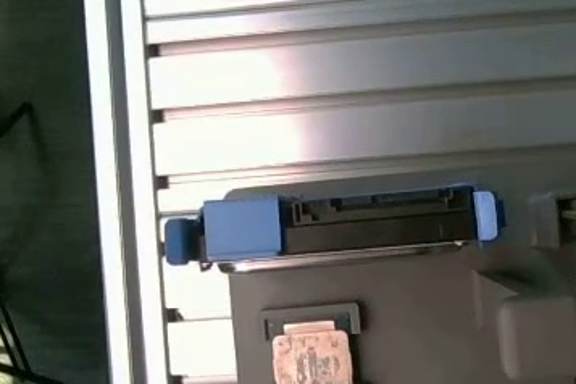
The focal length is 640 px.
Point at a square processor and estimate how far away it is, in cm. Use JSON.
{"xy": [307, 365], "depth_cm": 35.3}
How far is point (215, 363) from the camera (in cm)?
37.6
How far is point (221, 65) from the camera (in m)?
0.378
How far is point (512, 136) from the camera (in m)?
0.369
